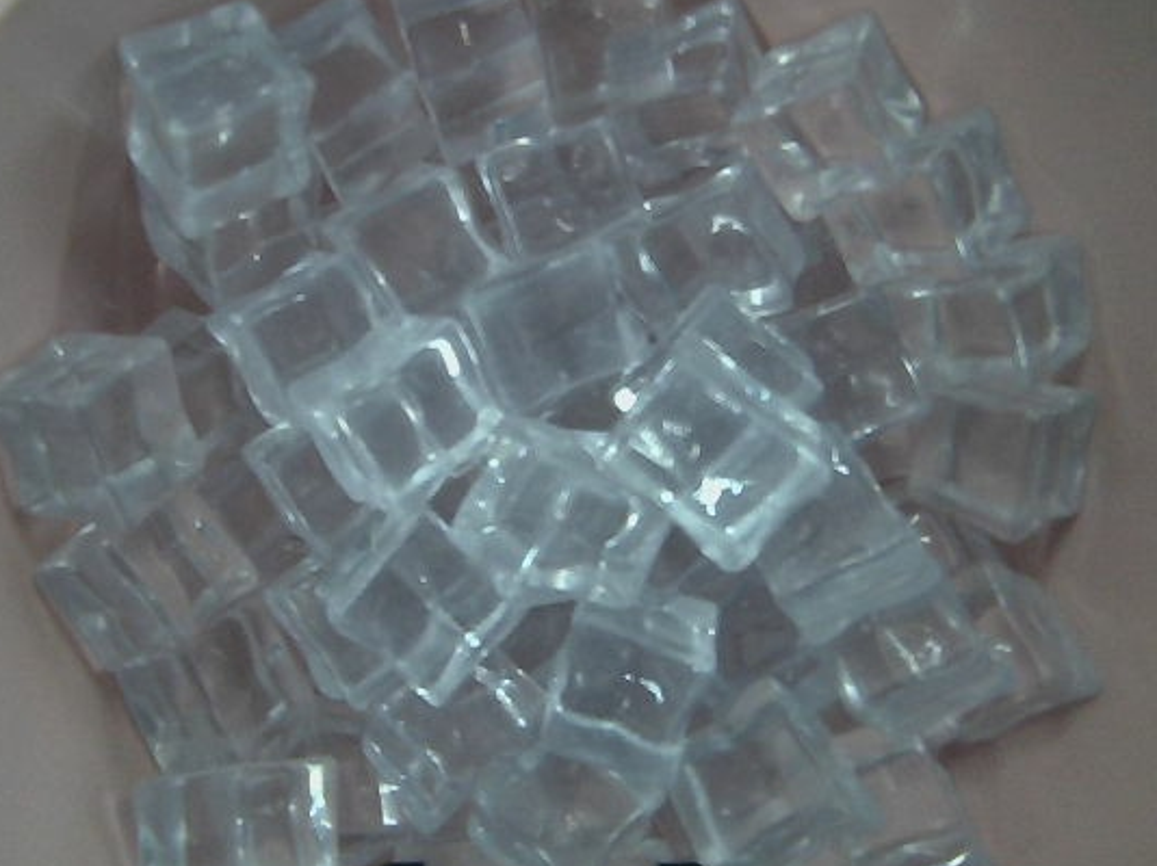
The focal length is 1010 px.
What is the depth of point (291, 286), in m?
0.154
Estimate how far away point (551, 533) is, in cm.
14.8
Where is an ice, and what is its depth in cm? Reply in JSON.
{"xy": [245, 828], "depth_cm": 15.4}
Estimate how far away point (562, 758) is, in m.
0.154
